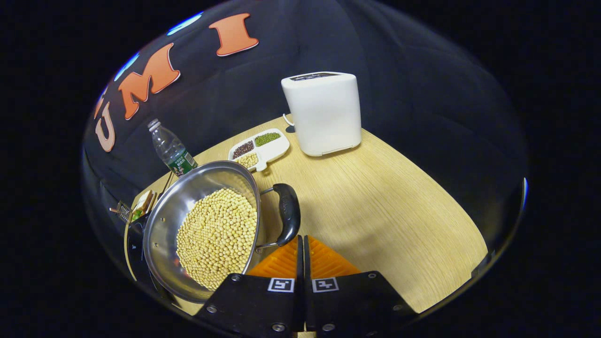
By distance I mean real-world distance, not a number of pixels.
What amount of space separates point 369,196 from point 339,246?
90mm

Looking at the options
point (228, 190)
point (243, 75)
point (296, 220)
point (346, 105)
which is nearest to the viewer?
point (296, 220)

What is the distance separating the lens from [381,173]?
221 mm

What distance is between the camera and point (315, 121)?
0.760ft

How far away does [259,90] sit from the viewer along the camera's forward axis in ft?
1.622

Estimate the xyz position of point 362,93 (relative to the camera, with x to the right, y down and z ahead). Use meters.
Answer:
(0.294, -0.429, 0.589)

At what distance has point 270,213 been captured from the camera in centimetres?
21.7

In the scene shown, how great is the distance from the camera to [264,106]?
21.36 inches

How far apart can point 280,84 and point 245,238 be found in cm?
59.4

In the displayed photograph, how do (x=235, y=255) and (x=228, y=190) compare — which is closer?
(x=235, y=255)

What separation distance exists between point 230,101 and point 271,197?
493mm

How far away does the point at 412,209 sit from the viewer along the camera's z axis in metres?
0.159

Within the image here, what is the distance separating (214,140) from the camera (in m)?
0.557

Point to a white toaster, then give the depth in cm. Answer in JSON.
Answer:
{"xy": [324, 112], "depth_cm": 22.0}

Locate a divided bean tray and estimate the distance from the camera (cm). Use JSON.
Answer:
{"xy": [258, 148], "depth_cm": 35.3}

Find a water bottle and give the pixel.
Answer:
(171, 150)

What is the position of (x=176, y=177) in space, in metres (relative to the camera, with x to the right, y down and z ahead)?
(-0.457, 0.021, 0.411)

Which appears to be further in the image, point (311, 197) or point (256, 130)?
point (256, 130)

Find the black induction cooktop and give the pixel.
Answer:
[133,244]

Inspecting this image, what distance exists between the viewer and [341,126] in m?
0.239

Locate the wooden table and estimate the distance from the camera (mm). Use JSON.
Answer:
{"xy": [385, 202], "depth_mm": 183}

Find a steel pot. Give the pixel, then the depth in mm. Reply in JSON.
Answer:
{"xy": [211, 230], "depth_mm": 210}

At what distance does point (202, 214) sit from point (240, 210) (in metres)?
0.098
